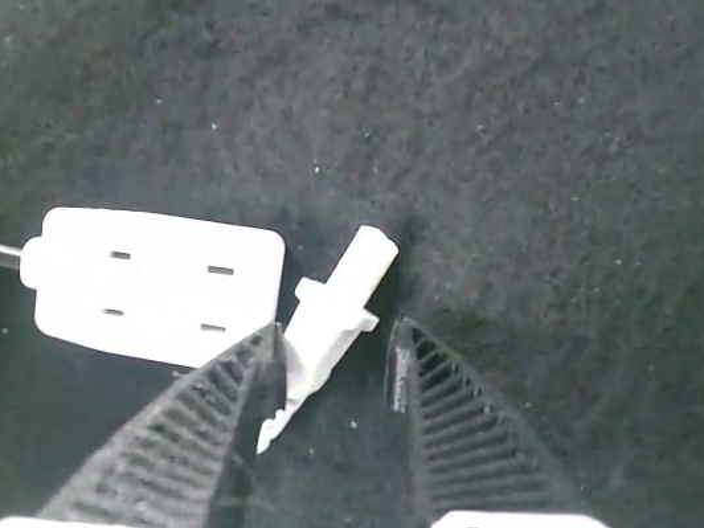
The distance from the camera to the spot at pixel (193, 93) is 14.1 cm.
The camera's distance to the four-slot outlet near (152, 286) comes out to 12.5 cm.
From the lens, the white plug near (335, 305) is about 12.2 cm away.
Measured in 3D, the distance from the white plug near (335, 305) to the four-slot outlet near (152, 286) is 3.9 cm.
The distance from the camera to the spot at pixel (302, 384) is 12.5 cm.
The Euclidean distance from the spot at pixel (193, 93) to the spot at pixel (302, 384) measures 7.3 cm.
